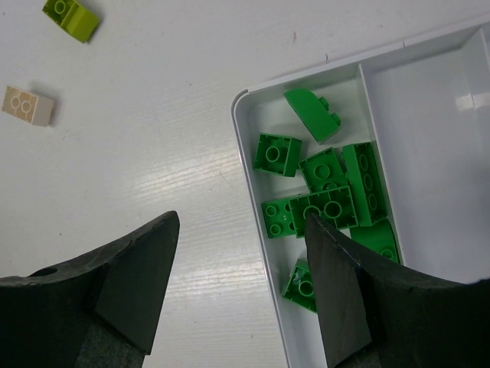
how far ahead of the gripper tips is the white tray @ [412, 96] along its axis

Approx. 128 mm

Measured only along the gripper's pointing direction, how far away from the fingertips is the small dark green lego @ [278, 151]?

Approx. 95 mm

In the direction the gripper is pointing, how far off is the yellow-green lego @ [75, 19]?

Approx. 236 mm

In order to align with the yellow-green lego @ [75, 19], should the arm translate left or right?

Left

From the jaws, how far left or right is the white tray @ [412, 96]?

135 mm to the right

